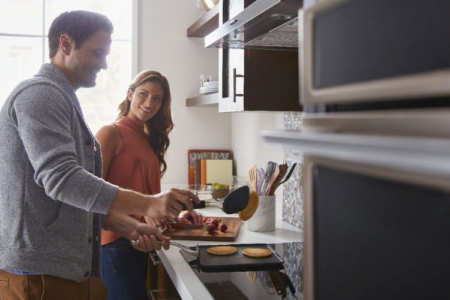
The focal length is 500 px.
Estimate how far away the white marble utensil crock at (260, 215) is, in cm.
209.6
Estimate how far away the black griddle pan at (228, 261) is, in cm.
158.5
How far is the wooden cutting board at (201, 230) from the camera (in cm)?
197.0
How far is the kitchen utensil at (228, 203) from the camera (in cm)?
177.1
